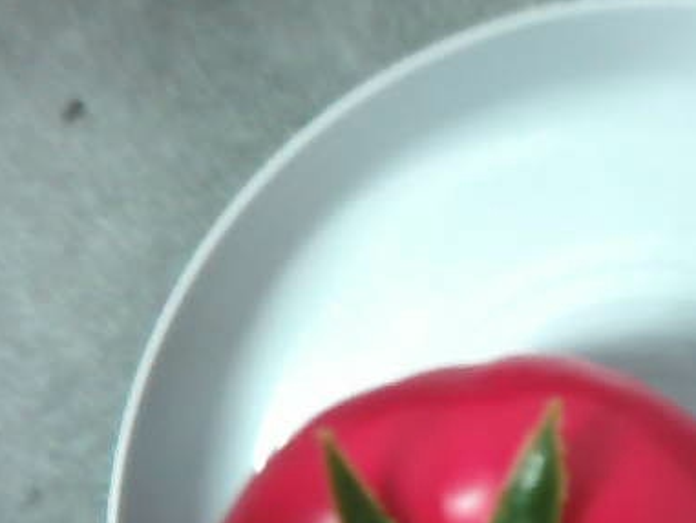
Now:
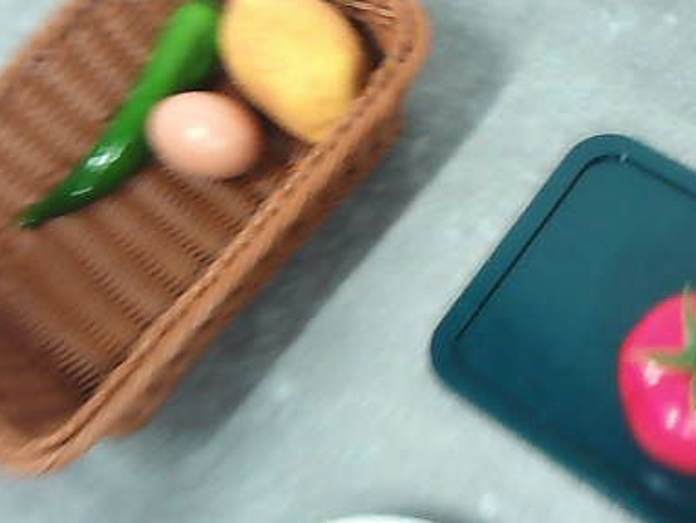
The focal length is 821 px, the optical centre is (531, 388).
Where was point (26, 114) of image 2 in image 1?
out of view
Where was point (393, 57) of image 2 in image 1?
out of view
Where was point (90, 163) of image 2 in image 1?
out of view
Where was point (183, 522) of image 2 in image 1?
out of view
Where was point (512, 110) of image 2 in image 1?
out of view
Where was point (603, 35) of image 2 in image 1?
out of view
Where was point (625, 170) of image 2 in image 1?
out of view
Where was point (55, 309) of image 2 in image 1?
out of view
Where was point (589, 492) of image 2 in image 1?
out of view
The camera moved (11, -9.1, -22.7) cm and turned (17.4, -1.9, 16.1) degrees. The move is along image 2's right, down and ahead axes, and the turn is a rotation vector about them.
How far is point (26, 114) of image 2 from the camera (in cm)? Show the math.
In image 1: out of view, so can't triangulate
Estimated depth ≈ 43.5 cm
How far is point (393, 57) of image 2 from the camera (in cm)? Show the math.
In image 1: out of view, so can't triangulate
Estimated depth ≈ 38.5 cm
